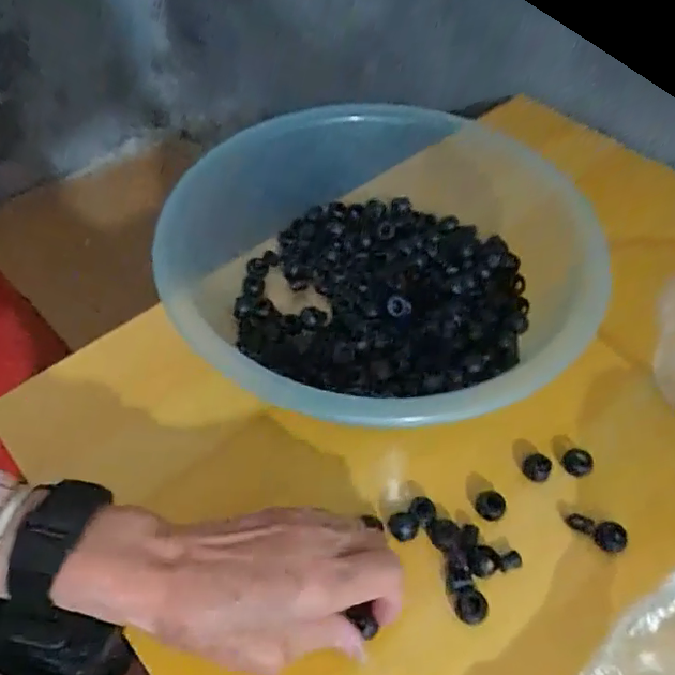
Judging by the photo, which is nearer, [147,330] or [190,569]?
[190,569]

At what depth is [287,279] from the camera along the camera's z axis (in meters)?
0.467

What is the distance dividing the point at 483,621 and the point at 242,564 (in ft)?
0.472

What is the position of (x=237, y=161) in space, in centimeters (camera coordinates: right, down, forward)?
(-8.1, -14.2, 48.0)

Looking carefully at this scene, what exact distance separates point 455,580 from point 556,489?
0.300 ft

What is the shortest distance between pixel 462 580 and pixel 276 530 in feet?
0.396

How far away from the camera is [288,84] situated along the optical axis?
0.448 m

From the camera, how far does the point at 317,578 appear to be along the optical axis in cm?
26.3

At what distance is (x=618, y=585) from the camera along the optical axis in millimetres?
336

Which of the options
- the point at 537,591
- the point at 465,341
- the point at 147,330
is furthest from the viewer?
the point at 147,330

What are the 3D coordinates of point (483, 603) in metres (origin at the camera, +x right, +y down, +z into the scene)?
(0.081, 0.147, 0.327)

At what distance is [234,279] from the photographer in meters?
0.463

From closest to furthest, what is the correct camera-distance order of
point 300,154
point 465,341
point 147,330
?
point 465,341
point 147,330
point 300,154

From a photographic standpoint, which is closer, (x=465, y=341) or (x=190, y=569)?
(x=190, y=569)

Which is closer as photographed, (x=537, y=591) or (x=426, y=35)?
(x=537, y=591)

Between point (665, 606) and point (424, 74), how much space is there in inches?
18.71

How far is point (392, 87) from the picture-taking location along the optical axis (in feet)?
1.826

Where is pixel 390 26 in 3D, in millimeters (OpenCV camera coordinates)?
(38, -226, 430)

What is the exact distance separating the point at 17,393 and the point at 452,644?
1.061 feet

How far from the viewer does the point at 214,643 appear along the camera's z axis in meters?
0.260

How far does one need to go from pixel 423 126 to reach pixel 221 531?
14.74 inches

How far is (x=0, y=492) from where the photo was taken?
0.273 m

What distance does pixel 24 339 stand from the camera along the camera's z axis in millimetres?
697
